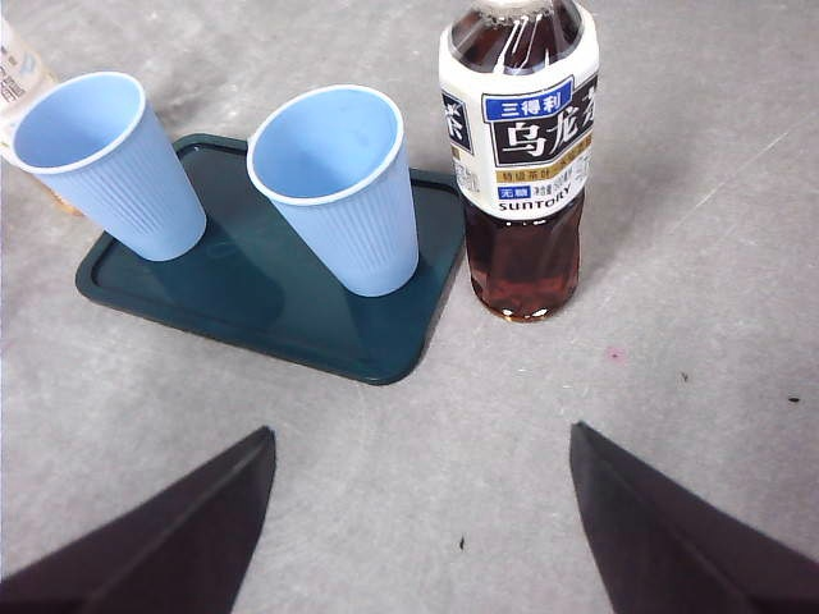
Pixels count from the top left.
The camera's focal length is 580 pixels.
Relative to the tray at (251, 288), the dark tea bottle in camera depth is closer.
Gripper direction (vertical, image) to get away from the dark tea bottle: down.
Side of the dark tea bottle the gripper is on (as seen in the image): left
